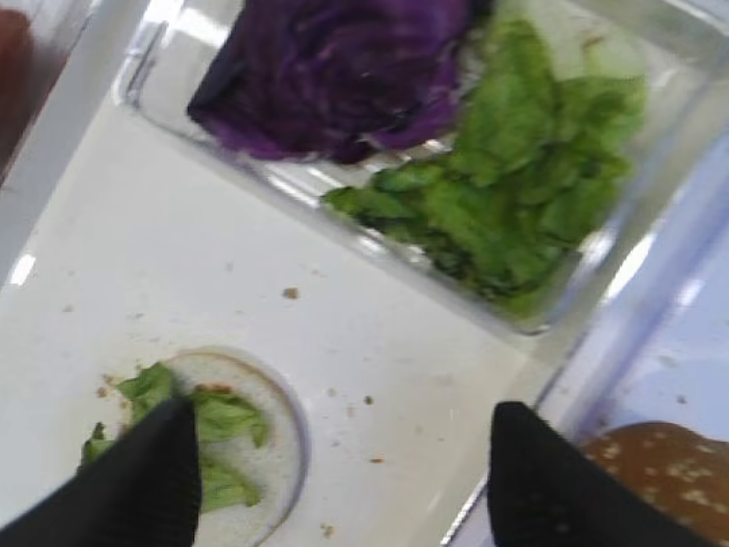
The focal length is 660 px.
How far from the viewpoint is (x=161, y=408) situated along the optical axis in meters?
0.11

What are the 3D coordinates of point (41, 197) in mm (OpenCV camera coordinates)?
(-158, -37, 319)

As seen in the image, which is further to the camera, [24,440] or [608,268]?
[24,440]

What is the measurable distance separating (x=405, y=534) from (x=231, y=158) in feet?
0.62

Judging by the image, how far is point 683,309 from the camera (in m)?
0.28

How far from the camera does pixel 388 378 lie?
0.30 meters

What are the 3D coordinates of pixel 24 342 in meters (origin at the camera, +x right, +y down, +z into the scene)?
(-0.169, 0.034, 0.325)

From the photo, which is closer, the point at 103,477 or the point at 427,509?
the point at 103,477

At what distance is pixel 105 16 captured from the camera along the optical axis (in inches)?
12.32

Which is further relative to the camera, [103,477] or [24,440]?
[24,440]

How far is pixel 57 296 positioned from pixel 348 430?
157mm

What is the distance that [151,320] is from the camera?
314 mm

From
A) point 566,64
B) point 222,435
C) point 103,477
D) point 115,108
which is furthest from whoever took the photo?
point 115,108

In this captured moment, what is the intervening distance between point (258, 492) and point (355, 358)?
0.241ft

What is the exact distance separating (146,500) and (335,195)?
0.21m

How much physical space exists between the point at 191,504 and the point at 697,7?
0.27 m

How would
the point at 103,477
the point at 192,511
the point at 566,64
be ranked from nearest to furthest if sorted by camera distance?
the point at 103,477, the point at 192,511, the point at 566,64

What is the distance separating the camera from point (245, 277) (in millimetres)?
306

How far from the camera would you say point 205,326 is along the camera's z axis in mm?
310

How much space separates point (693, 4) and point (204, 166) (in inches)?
8.65

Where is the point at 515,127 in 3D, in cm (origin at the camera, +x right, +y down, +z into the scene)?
(5.7, -5.5, 25.0)

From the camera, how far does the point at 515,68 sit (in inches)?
10.20

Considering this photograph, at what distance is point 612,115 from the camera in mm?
252
